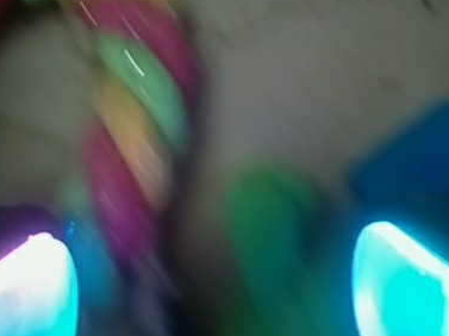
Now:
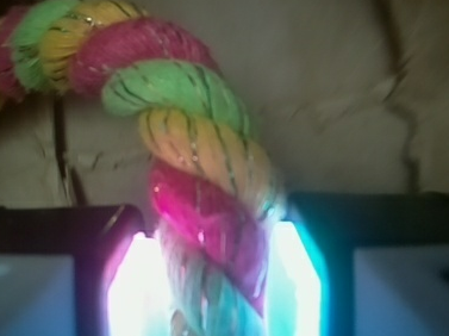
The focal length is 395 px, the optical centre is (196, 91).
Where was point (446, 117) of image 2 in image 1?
out of view
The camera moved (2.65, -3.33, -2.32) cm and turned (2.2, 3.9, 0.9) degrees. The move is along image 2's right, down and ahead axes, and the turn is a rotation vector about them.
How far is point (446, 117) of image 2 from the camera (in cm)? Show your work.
In image 1: out of view, so can't triangulate
Depth by eye: about 11.6 cm
